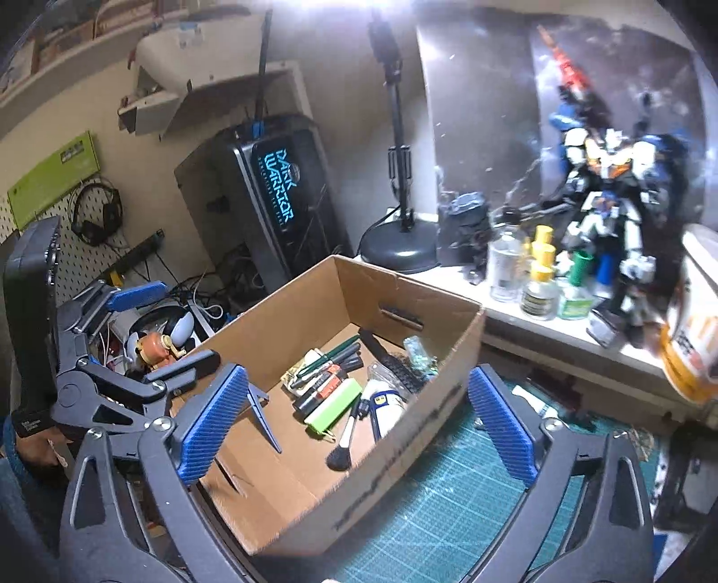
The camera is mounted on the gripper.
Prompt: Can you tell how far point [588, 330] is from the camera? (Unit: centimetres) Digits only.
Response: 22.9

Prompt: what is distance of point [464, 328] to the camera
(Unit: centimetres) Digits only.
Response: 33.6

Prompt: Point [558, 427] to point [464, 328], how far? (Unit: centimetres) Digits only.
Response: 28.1

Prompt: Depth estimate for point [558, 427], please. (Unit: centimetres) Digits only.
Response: 6.5

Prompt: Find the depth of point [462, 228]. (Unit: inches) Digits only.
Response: 12.5

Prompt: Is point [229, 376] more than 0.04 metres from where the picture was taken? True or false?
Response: true

